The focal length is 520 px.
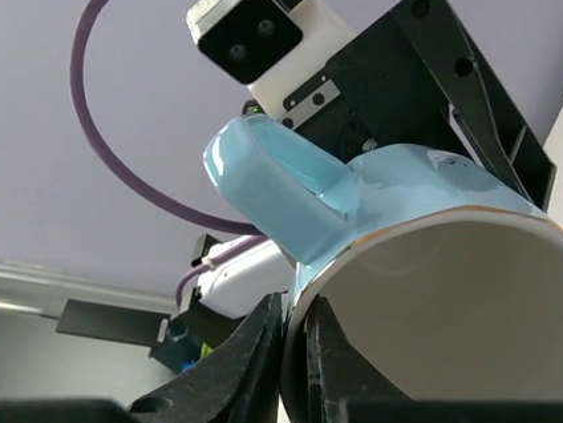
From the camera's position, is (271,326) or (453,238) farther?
(453,238)

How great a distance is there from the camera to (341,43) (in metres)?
0.26

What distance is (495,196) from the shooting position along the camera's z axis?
0.13 metres

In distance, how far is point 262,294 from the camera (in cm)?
48.8

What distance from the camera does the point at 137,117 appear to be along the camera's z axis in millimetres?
780

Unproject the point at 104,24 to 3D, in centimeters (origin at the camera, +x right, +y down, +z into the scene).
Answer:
(-23.4, -24.7, 71.6)

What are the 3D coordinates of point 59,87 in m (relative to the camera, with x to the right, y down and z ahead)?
(-0.315, -0.176, 0.767)

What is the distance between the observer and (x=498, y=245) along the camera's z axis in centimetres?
16.5

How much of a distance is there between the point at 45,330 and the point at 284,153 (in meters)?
3.82

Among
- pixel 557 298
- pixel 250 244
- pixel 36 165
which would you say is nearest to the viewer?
pixel 557 298

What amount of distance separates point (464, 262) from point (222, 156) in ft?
0.32

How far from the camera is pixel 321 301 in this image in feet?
0.42

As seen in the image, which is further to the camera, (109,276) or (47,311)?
(47,311)

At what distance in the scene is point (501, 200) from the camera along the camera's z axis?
13.0 centimetres

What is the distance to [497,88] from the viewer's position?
0.23 m

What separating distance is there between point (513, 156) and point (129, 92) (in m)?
0.65

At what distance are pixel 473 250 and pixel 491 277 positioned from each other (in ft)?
0.04

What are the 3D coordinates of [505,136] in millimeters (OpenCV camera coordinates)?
(98, -33, 223)

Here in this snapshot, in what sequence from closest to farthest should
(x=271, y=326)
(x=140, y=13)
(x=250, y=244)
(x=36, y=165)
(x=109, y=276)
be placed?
(x=271, y=326), (x=250, y=244), (x=140, y=13), (x=36, y=165), (x=109, y=276)

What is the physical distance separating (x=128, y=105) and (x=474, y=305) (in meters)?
0.69

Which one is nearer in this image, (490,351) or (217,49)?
(490,351)

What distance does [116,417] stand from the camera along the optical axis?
35 millimetres

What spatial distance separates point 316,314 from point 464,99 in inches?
4.87
